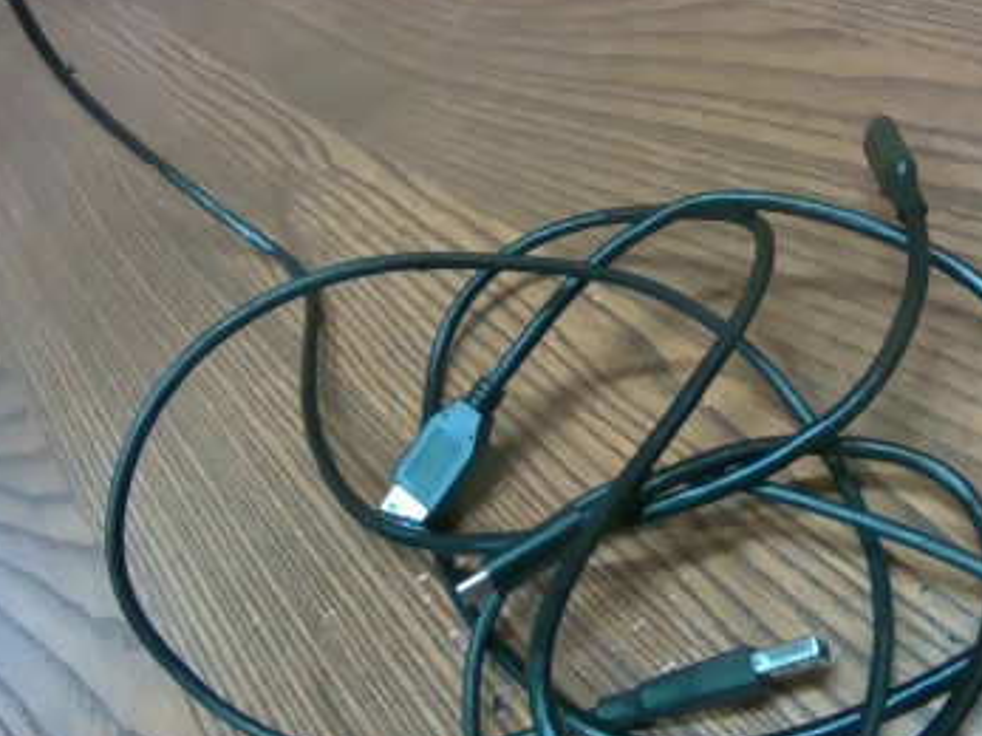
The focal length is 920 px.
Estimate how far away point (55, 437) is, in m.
0.33
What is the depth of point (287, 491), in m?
0.27
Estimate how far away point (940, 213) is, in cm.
24.0
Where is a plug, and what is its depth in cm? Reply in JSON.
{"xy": [437, 462], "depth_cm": 23.2}
